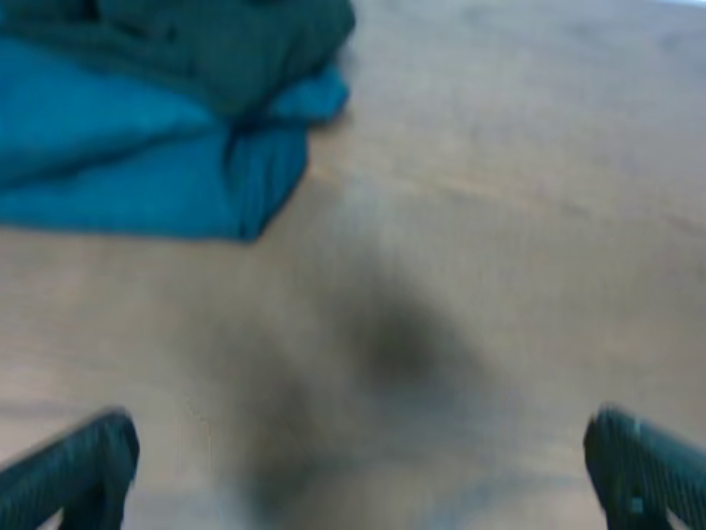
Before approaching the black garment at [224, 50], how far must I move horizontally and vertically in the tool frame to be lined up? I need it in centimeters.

7.6 cm left, 6.3 cm up

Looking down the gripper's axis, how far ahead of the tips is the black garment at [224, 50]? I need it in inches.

8.4 in

